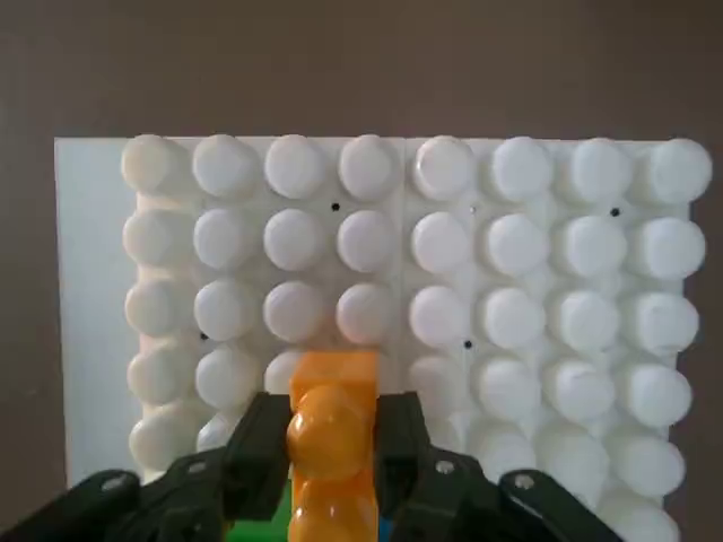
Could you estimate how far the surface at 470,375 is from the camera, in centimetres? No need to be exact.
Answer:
19 cm
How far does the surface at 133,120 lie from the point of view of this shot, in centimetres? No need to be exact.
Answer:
22 cm
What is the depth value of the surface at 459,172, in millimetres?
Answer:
181 mm
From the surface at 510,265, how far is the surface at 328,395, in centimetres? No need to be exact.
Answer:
10 cm
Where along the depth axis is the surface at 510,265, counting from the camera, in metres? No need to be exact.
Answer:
0.18 m
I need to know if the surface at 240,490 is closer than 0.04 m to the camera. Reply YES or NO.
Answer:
NO
